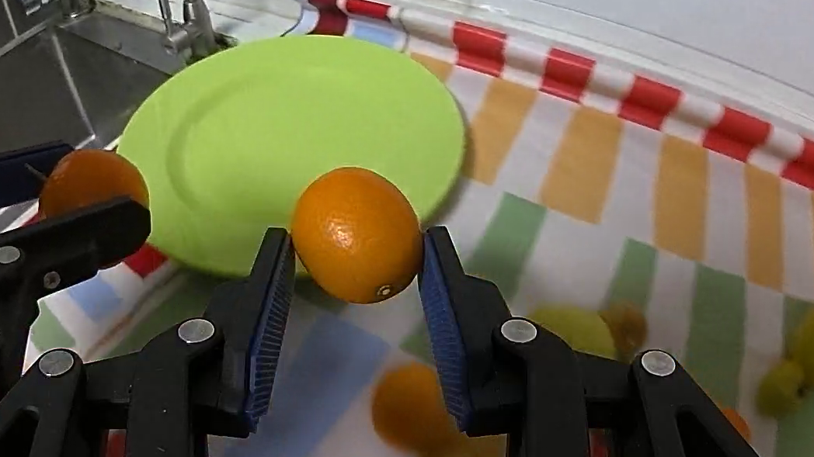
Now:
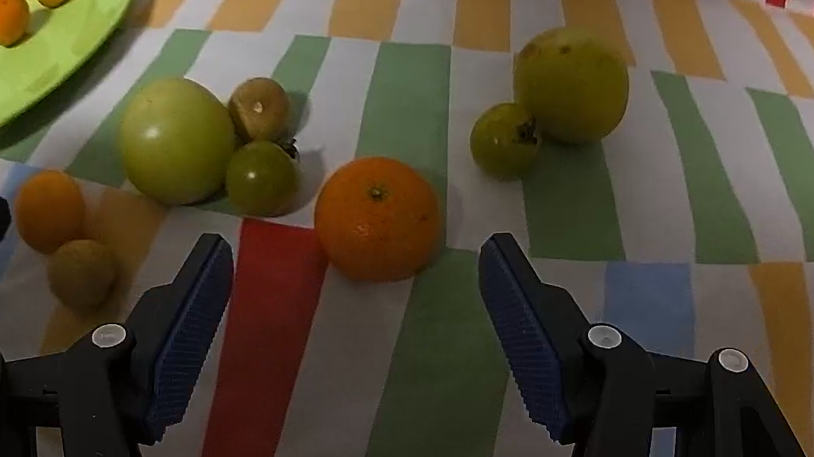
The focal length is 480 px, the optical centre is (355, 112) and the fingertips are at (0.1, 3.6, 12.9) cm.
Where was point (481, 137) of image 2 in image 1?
[772, 385]
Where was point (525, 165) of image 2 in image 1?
[789, 412]
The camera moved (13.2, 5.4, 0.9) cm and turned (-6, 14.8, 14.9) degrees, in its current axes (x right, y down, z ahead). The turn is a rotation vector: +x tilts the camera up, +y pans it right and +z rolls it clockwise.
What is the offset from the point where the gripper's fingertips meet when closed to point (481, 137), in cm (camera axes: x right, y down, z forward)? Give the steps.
Match in image 1: (772, 385)
Lens distortion: too large to triangulate
Depth by eye ≈ 17.9 cm
Right of the camera = (x - centre x) · depth / focal length = (481 - 355) · 17.9 / 480 = 4.7 cm
Down from the camera = (y - centre y) · depth / focal length = (137 - 112) · 17.9 / 480 = 0.9 cm
From the fingertips = (right, down, depth) - fingertips = (4.7, 0.9, 17.9) - (0.1, 3.6, 12.9) = (4.6, -2.7, 5.0) cm
Would closing now pinch that exact spot? no
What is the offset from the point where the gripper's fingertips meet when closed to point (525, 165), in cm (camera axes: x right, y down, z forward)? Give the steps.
Match in image 1: (789, 412)
Lens distortion: too large to triangulate
Depth by eye ≈ 17.3 cm
Right of the camera ≈ 6.4 cm
Down from the camera ≈ 2.0 cm
From the fingertips = (right, down, depth) - fingertips = (6.4, 2.0, 17.3) - (0.1, 3.6, 12.9) = (6.3, -1.6, 4.4) cm
Would closing now pinch that exact spot? no
